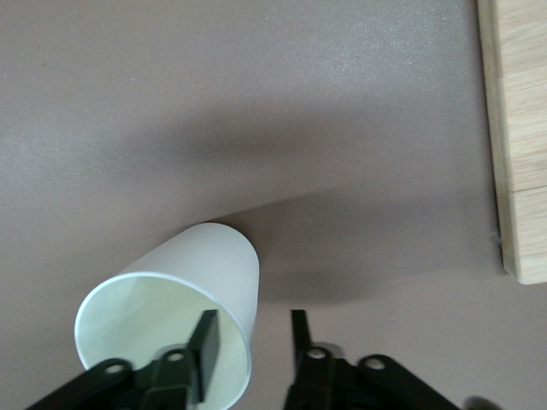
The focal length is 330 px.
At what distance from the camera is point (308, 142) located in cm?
18.1

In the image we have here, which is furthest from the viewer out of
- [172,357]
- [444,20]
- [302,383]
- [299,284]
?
[299,284]

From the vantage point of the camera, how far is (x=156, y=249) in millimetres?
164

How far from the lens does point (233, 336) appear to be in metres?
0.17

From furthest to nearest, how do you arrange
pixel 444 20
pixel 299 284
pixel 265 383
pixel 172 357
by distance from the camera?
pixel 265 383 → pixel 299 284 → pixel 444 20 → pixel 172 357

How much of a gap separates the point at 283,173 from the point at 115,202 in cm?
10.7

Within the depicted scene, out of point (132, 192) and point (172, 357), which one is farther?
point (132, 192)

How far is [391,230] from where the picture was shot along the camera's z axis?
191 mm

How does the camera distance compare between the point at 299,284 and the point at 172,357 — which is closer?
the point at 172,357

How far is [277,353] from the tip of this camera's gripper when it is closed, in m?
0.08

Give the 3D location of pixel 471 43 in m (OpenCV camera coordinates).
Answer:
(0.094, -0.079, 0.158)

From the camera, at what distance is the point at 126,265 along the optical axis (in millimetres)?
220

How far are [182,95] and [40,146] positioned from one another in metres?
0.10

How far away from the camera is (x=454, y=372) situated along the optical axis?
0.21m

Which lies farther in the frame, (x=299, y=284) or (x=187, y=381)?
(x=299, y=284)

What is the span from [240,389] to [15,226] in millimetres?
191

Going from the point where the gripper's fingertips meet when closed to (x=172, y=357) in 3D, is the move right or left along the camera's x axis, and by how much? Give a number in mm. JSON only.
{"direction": "left", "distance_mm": 26}

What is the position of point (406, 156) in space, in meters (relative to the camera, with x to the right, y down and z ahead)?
(0.070, -0.027, 0.177)

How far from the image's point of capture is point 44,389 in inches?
10.41

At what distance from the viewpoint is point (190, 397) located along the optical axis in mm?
94

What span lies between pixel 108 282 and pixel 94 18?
5.54 inches

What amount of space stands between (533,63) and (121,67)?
203mm

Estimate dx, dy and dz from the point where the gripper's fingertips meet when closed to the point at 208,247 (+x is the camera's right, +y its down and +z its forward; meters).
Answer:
(-0.022, -0.040, -0.002)

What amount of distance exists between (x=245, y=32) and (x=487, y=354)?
0.24 metres

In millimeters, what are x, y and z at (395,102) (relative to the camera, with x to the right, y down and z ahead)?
(62, -53, 170)

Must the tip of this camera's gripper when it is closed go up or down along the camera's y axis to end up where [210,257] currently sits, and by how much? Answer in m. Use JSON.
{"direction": "up", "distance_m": 0.036}

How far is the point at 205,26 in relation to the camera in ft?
0.56
